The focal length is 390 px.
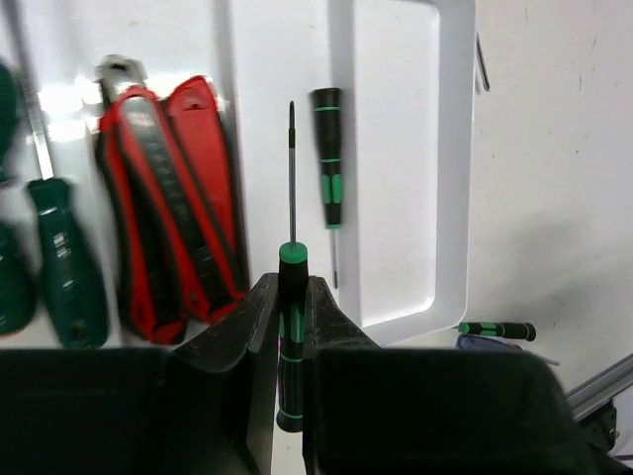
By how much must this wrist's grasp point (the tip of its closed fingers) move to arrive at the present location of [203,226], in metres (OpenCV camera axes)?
(-0.055, -0.025, 0.071)

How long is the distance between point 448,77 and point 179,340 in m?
0.283

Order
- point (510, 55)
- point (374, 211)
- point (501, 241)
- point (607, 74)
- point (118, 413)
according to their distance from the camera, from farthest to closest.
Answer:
point (607, 74)
point (501, 241)
point (510, 55)
point (374, 211)
point (118, 413)

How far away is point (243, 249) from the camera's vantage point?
9.55 inches

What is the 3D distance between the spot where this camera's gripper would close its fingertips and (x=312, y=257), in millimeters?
145

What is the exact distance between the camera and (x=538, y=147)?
1.272 ft

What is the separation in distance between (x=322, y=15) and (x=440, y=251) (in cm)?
21.2

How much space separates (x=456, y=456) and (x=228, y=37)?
10.39 inches

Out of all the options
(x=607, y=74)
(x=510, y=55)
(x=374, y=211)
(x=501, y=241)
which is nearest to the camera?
(x=374, y=211)

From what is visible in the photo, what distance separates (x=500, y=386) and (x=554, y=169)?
0.452 metres

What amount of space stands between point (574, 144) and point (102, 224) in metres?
0.454

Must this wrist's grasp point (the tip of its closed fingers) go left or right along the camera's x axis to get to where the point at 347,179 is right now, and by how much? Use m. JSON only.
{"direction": "right", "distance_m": 0.034}

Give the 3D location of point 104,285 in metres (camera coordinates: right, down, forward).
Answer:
(-0.115, 0.025, 0.217)

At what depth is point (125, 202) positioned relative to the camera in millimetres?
213

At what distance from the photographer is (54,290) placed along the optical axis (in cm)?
20.1

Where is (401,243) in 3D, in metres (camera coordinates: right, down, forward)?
(0.078, 0.002, 0.330)

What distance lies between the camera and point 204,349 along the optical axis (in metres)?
0.077

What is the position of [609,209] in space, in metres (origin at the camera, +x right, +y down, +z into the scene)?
(0.360, -0.038, 0.459)

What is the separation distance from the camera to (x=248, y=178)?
263 mm

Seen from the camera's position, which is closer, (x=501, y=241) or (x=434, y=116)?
(x=434, y=116)

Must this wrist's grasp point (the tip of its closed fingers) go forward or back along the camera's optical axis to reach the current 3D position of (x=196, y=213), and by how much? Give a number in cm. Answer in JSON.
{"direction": "forward", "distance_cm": 6.8}

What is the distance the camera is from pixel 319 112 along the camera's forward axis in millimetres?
264

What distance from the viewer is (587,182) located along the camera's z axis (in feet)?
1.417

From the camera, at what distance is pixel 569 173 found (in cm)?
41.5

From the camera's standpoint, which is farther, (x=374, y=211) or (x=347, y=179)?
(x=374, y=211)

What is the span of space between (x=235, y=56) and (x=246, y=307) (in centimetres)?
19.6
